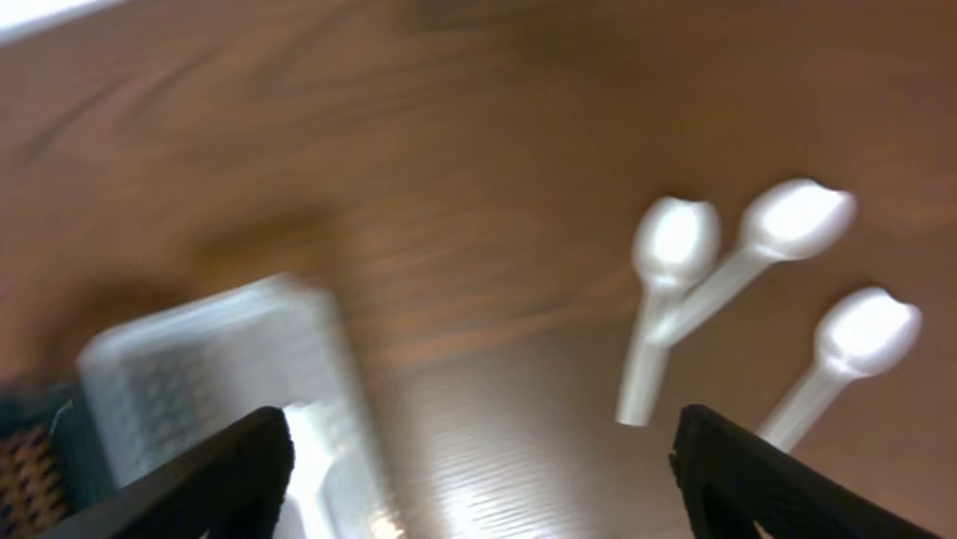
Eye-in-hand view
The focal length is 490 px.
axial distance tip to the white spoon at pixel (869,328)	0.23 meters
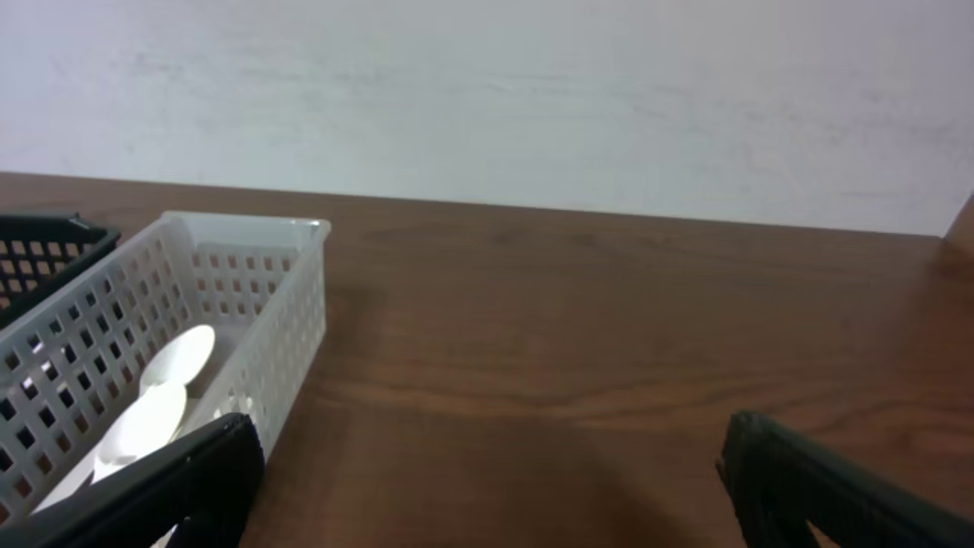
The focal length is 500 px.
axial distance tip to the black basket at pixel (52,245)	0.25 meters
